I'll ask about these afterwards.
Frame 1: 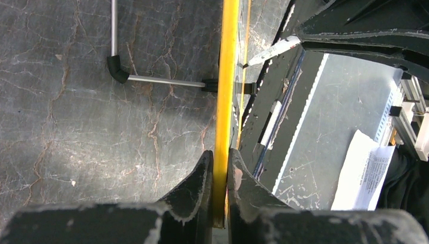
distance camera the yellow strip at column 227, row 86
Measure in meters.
The z-distance from the camera to the yellow strip at column 227, row 86 is 0.098 m.
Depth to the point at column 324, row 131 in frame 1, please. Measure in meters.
Looking through the camera, the point at column 324, row 131 in frame 1 is about 0.484 m away.
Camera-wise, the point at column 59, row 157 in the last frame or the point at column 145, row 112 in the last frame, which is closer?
Comparing the point at column 59, row 157 in the last frame and the point at column 145, row 112 in the last frame, the smaller distance from the camera belongs to the point at column 59, row 157 in the last frame.
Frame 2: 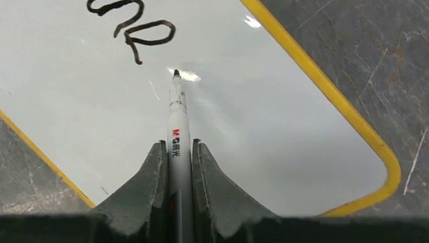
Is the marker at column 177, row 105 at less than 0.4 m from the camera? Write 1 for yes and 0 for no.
1
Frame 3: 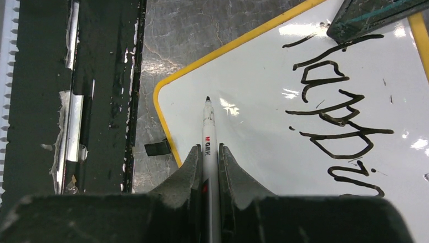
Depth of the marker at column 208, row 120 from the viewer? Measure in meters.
The marker at column 208, row 120 has a depth from the camera of 0.167 m.
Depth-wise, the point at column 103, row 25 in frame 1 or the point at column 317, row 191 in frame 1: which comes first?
From the camera's viewpoint, the closer of the point at column 103, row 25 in frame 1 and the point at column 317, row 191 in frame 1 is the point at column 103, row 25 in frame 1.
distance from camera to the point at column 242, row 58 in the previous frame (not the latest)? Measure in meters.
The depth of the point at column 242, row 58 in the previous frame (not the latest) is 0.180 m.
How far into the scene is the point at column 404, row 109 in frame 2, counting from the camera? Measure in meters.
The z-distance from the camera to the point at column 404, row 109 in frame 2 is 0.359 m.
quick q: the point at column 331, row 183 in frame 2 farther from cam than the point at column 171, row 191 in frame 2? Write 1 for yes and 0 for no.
1
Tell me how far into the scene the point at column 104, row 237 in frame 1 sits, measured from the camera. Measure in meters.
The z-distance from the camera to the point at column 104, row 237 in frame 1 is 0.033 m.
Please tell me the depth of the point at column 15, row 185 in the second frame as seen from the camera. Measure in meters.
Measured from the camera, the point at column 15, row 185 in the second frame is 0.299 m away.
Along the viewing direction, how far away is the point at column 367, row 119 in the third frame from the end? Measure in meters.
Measured from the camera, the point at column 367, row 119 in the third frame from the end is 0.605 m away.
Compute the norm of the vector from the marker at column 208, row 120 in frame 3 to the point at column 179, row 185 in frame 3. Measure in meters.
The real-world distance between the marker at column 208, row 120 in frame 3 and the point at column 179, row 185 in frame 3 is approximately 0.087 m.
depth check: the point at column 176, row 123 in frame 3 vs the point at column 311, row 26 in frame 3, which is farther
Of the point at column 176, row 123 in frame 3 and the point at column 311, row 26 in frame 3, the more distant from the viewpoint is the point at column 176, row 123 in frame 3.
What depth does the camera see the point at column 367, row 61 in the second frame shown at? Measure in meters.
Seen from the camera, the point at column 367, row 61 in the second frame shown lies at a depth of 0.349 m.
